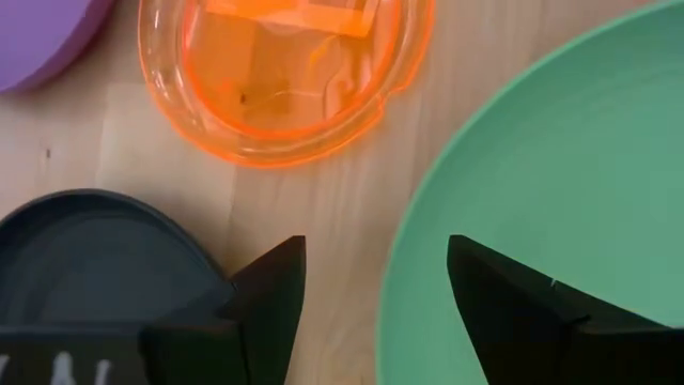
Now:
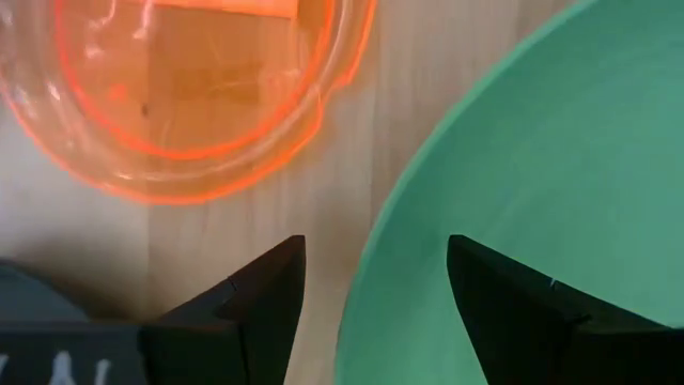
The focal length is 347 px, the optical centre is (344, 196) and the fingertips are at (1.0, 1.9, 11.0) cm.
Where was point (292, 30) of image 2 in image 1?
[363, 49]
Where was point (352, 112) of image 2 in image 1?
[403, 112]
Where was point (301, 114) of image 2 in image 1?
[364, 111]
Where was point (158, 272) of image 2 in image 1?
[237, 221]
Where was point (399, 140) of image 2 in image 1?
[435, 140]
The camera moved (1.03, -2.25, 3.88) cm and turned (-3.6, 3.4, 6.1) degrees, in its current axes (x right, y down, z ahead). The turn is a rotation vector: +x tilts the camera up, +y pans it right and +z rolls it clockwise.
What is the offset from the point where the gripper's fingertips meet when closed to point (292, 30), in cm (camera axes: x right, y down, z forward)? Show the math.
In image 1: (363, 49)
Lens distortion: small
Corrected for the turn = (363, 49) rotated by (3.6, -3.4, -6.1) degrees = (325, 22)
Shift in x = 325 - 292 = 33 px
Pixels from centre = 325 - 344 = -19 px
Depth = (focal length × move right - pixels from centre × move ahead) / shift = (347 × 1.03 - (-19) × 3.88) / 33 = (357.41 - (-73.72)) / 33 = 431.13 / 33 = 13.1 cm
Right of the camera = (x - centre x) × depth / focal length = (292 - 344) × 13.1 / 347 = -2.0 cm
Down from the camera = (y - centre y) × depth / focal length = (30 - 196) × 13.1 / 347 = -6.3 cm
Offset = (right, down, depth) - fingertips = (-2.0, -6.3, 13.1) - (1.0, 1.9, 11.0) = (-3.0, -8.2, 2.1) cm
Between the fingers? no
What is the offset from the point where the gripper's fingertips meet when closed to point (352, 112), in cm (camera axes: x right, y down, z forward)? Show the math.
In image 1: (403, 112)
Lens distortion: small
Corrected for the turn = (403, 112) rotated by (3.6, -3.4, -6.1) degrees = (372, 84)
Shift in y = 84 - 112 = -28 px
Pixels from centre = 84 - 196 = -112 px
Depth = (focal length × move down - pixels from centre × move ahead) / shift = (347 × (-2.25) - (-112) × 3.88) / (-28) = (-780.75 - (-434.56)) / (-28) = -346.19 / (-28) = 12.4 cm
Right of the camera = (x - centre x) × depth / focal length = (352 - 344) × 12.4 / 347 = 0.3 cm
Down from the camera = (y - centre y) × depth / focal length = (112 - 196) × 12.4 / 347 = -3.0 cm
Offset = (right, down, depth) - fingertips = (0.3, -3.0, 12.4) - (1.0, 1.9, 11.0) = (-0.7, -4.9, 1.4) cm
Between the fingers? no
